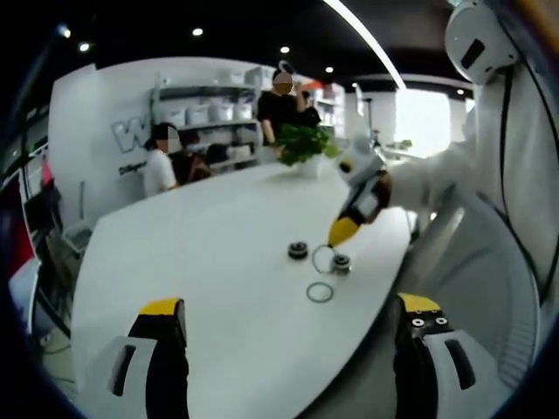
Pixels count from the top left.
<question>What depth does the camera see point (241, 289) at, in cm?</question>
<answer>29.6 centimeters</answer>
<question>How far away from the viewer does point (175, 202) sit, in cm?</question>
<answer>76.7 centimeters</answer>
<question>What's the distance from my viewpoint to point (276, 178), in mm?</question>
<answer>1022 millimeters</answer>
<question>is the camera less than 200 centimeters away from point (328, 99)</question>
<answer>No</answer>
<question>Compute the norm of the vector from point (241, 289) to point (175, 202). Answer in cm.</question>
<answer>67.3 centimeters</answer>
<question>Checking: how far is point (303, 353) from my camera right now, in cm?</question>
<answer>18.4 centimeters</answer>
